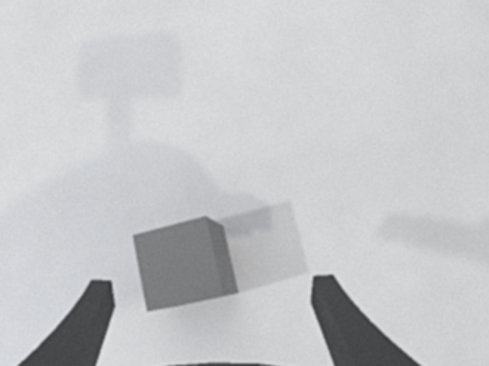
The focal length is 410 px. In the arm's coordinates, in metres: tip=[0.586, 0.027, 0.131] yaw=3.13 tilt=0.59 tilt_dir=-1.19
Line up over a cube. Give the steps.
Cube: pixel (184, 264)
Where the gripper would land: (253, 286)
Offset right in the image ~ -0.026 m
Offset up in the image ~ 0.011 m
Image right, in the arm's axes = (cos(yaw), sin(yaw)) = (cos(3.13), sin(3.13)) = (-1.000, 0.012)
Image up, in the arm's axes = (-sin(yaw), cos(yaw)) = (-0.012, -1.000)
Move = offset right * image right + offset up * image up = -0.026 * (-1.000, 0.012) + 0.011 * (-0.012, -1.000) = (0.026, -0.011) m
New position = tip + move = (0.586, 0.027) + (0.026, -0.011) = (0.612, 0.016) m
Distance to move = sqrt(0.026**2 + (-0.011)**2) = 0.028 m
Already lined up (within 0.02 m)? 0.028 >= 0.02, so no
